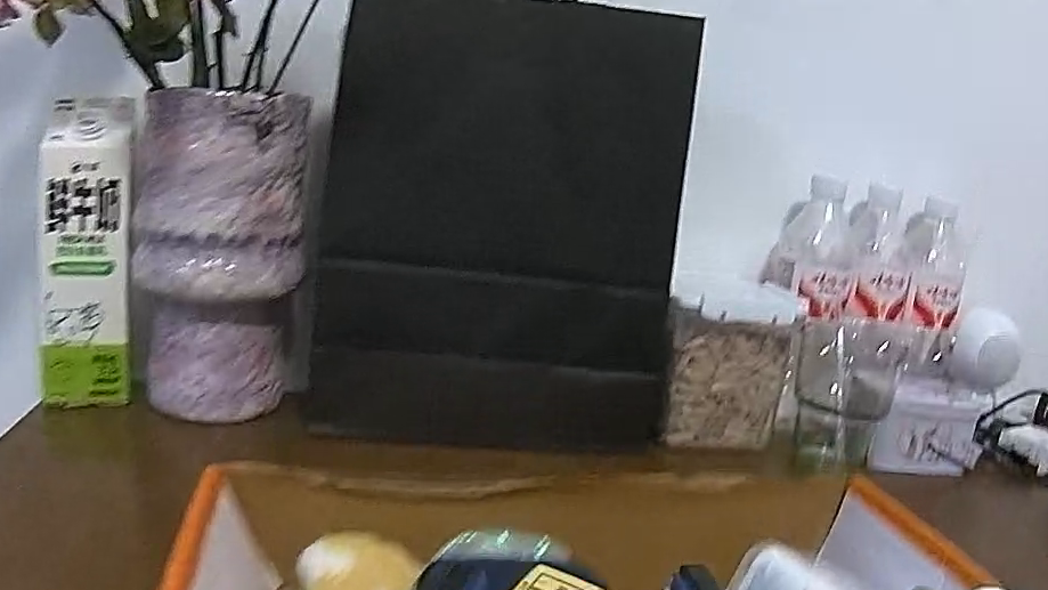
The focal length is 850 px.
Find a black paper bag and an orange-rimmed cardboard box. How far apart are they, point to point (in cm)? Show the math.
Black paper bag: at (504, 218), depth ≈ 58.8 cm
Orange-rimmed cardboard box: at (196, 560), depth ≈ 28.7 cm
Gap across the image ≈ 19.9 cm
Depth gap = 58.8 - 28.7 = 30.1 cm
Distance = √(gap across the image² + depth gap²) = √(19.9² + 30.1²) = 36.1 cm
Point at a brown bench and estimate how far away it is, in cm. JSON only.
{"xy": [19, 526], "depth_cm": 40.1}
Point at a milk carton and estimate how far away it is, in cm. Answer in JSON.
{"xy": [84, 252], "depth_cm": 54.9}
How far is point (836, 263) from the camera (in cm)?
71.8
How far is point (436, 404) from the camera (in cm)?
60.8
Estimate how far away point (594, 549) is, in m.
0.414
